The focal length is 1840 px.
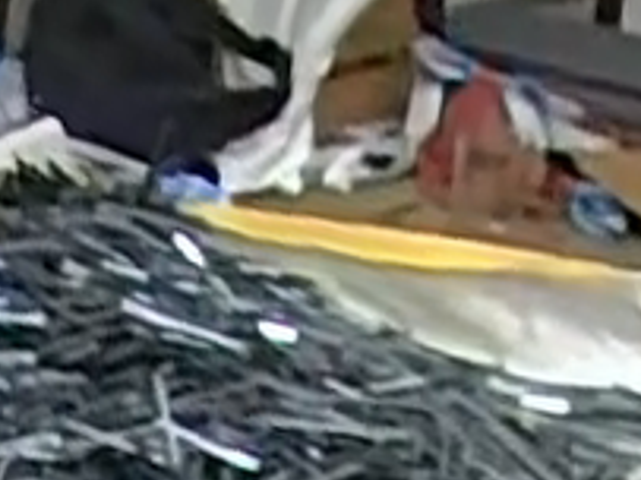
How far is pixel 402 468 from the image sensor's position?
0.904 meters

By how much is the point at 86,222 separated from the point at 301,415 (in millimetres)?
238

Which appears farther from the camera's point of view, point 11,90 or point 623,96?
point 623,96

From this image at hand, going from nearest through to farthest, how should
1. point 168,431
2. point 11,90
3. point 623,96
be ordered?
point 168,431
point 11,90
point 623,96

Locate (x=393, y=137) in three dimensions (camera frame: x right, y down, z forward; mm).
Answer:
(62, -89, 1635)

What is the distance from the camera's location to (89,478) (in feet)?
2.860

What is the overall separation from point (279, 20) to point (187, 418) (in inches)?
29.44

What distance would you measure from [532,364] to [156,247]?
9.53 inches

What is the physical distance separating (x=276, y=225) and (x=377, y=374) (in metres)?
0.238

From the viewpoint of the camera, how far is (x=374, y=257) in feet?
3.945

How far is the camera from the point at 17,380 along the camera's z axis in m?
0.909

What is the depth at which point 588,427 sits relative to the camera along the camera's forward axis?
110.1 cm

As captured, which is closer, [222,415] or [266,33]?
[222,415]

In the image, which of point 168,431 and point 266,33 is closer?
point 168,431

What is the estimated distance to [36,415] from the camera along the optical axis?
0.907 meters

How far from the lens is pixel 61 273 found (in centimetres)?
97.0

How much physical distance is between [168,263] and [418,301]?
0.613ft

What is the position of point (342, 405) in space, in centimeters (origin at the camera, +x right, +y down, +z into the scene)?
(1.1, 8.4, 94.3)

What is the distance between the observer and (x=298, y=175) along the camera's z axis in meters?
1.579

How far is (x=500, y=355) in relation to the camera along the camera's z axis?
1.183 meters

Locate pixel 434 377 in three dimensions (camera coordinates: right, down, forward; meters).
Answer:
(0.064, 0.078, 1.052)

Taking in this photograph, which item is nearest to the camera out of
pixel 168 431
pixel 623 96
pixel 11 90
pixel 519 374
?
pixel 168 431

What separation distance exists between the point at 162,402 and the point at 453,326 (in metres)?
0.347
